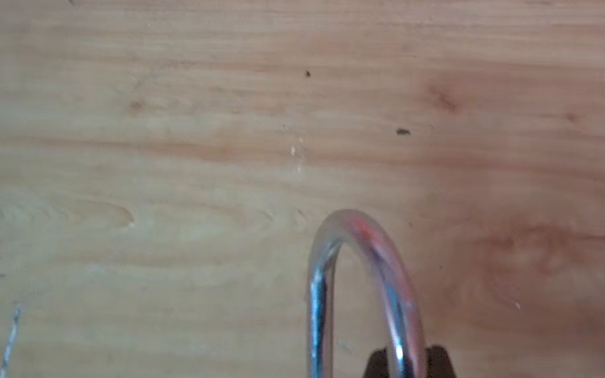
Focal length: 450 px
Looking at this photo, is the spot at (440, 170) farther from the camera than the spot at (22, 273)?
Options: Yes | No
No
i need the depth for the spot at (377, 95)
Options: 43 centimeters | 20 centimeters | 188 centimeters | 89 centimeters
20 centimeters
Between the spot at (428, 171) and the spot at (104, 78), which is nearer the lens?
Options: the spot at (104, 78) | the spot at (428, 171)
the spot at (428, 171)
